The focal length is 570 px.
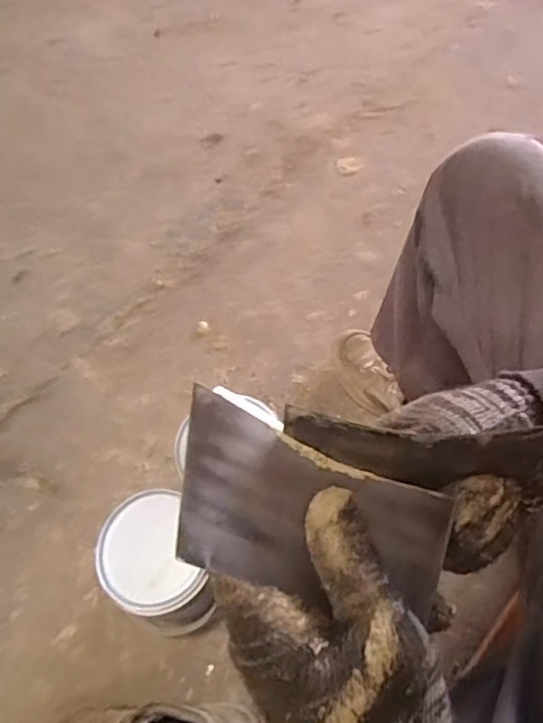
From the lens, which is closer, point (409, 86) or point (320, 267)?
point (320, 267)

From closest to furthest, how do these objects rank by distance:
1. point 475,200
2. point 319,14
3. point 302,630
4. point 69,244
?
point 302,630
point 475,200
point 69,244
point 319,14

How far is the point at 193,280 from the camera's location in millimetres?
1061

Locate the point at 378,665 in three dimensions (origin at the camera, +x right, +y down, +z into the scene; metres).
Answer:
(0.038, 0.109, 0.205)

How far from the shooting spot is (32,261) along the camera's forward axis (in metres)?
1.08

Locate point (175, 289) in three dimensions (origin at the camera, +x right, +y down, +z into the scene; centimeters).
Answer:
(-17.5, -13.0, 104.0)

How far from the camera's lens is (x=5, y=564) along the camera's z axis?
82.5 cm

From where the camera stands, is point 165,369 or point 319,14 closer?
point 165,369

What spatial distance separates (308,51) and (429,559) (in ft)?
4.42

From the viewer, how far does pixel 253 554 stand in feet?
0.76

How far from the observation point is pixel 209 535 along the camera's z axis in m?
0.23

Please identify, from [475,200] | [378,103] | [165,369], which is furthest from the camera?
[378,103]

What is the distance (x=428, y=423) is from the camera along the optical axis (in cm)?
27.8

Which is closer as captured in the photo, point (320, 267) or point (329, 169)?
point (320, 267)

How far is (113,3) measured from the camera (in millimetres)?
1410

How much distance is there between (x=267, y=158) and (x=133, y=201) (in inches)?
11.37

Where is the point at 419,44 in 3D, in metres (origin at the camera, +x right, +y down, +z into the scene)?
(0.336, -0.721, 1.300)

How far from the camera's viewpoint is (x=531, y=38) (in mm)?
1300

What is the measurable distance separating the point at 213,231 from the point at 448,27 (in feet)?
2.57

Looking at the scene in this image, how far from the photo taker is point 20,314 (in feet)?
3.34

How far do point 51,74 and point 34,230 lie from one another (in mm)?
451

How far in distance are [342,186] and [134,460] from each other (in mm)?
669

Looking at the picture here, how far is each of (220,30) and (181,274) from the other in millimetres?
708
